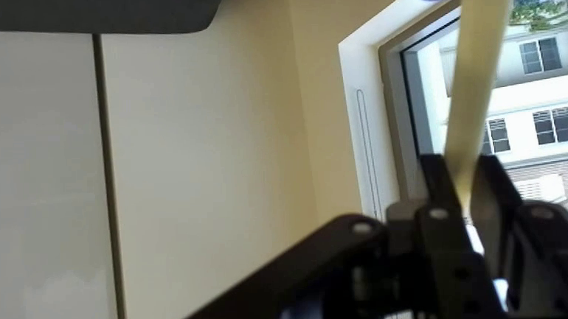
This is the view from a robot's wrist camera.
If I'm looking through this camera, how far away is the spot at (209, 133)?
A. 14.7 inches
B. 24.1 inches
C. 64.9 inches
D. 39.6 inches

C

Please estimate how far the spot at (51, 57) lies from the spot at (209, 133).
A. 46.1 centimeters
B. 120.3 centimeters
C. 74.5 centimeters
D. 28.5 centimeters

A

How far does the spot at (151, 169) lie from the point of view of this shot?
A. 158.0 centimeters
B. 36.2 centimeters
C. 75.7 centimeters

A

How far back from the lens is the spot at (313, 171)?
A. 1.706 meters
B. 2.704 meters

A

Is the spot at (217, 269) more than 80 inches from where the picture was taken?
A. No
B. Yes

A

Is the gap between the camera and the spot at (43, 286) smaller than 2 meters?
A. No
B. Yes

B

